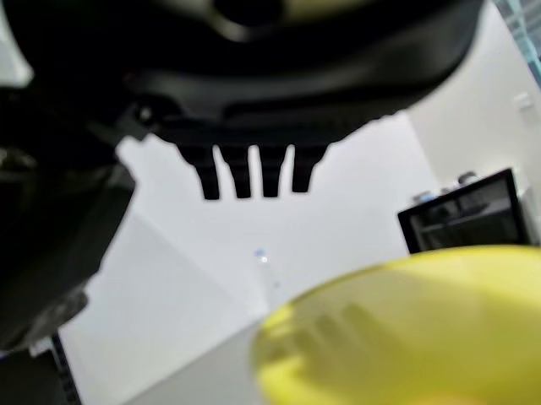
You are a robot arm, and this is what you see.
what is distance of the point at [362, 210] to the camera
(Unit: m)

approx. 1.214 m

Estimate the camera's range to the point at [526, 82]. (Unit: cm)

approx. 136.4 cm

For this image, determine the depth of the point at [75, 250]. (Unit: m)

approx. 0.071 m

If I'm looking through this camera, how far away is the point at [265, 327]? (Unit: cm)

approx. 18.5 cm

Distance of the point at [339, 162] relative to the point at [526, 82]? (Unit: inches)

approx. 45.6 in

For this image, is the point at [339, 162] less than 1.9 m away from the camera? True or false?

true

